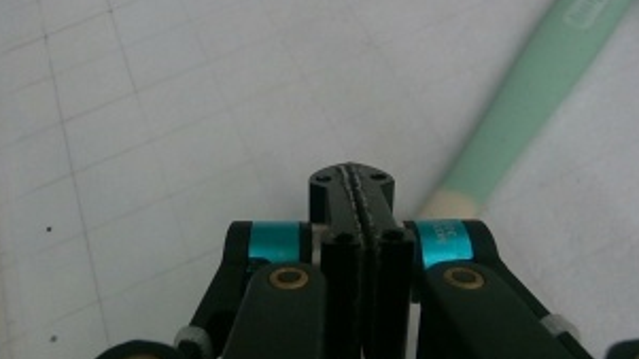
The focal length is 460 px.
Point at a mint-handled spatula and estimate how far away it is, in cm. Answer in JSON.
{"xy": [546, 69], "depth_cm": 12.4}
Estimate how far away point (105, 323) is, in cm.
11.0
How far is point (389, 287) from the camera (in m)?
0.08
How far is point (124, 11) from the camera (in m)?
0.16
